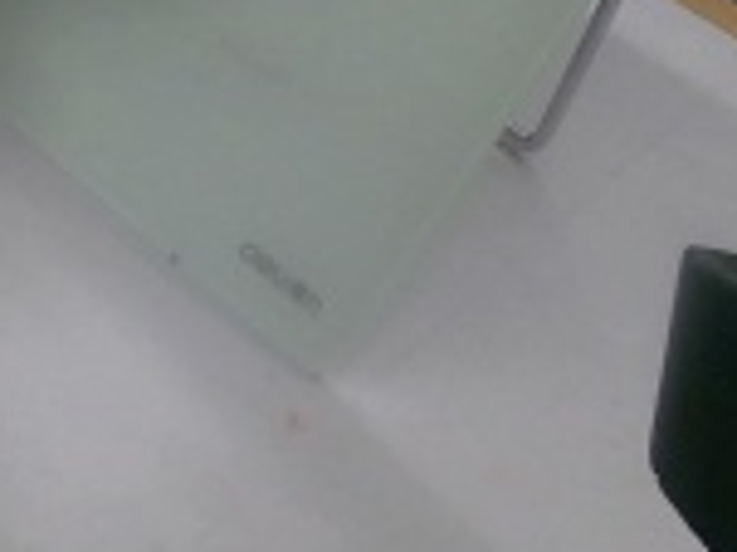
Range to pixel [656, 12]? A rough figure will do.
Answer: 445 mm
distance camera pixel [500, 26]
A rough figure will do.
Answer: 201 mm
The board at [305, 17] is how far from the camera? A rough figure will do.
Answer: 215 mm
